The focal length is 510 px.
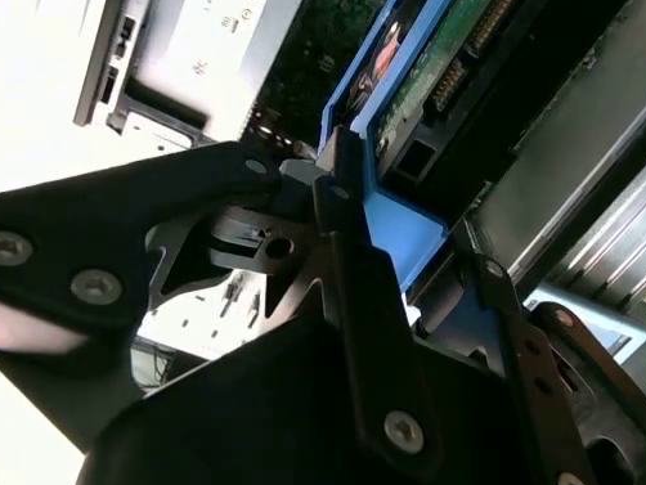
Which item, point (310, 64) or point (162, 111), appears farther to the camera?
point (310, 64)

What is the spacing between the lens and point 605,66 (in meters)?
0.418

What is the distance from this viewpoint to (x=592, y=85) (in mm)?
426

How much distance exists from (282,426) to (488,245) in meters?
0.431

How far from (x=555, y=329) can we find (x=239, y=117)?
28.1cm

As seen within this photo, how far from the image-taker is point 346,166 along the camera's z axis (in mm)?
132

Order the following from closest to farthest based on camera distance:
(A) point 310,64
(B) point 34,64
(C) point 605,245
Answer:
1. (B) point 34,64
2. (A) point 310,64
3. (C) point 605,245

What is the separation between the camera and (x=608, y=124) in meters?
0.378

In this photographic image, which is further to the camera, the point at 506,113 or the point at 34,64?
the point at 34,64

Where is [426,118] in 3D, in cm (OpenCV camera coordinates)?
(2.5, -3.0, 12.2)

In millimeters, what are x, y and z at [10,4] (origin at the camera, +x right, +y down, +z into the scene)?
(-184, -141, 303)

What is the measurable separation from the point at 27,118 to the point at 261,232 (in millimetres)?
316

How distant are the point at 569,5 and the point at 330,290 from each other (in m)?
0.078

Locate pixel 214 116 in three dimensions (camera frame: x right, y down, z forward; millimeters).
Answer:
(-74, -86, 348)

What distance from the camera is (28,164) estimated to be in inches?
14.64

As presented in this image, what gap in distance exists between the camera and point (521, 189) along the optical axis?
46.5 cm

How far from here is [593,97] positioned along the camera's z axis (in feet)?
1.370

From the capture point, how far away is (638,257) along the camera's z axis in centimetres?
58.4

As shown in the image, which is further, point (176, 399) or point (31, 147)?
point (31, 147)

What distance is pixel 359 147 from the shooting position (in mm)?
146

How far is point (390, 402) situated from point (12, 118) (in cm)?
37.1

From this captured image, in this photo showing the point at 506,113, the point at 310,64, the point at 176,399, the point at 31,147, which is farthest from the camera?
the point at 310,64
